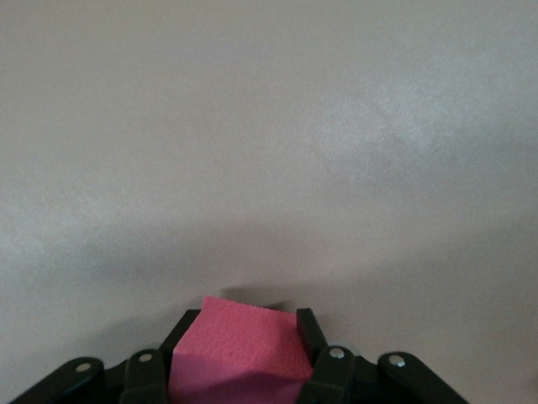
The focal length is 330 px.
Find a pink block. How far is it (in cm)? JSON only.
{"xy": [239, 353], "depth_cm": 12.3}
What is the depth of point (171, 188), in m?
0.18
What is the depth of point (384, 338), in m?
0.18
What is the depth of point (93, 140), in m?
0.18
